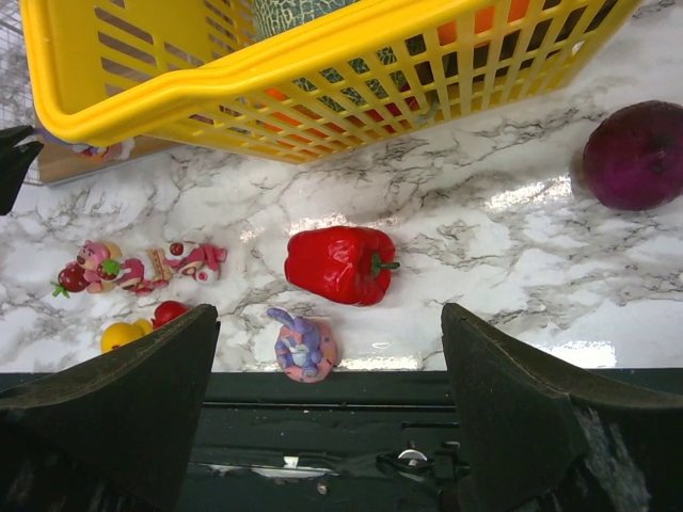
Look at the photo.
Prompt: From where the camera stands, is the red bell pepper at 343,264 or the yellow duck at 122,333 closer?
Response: red bell pepper

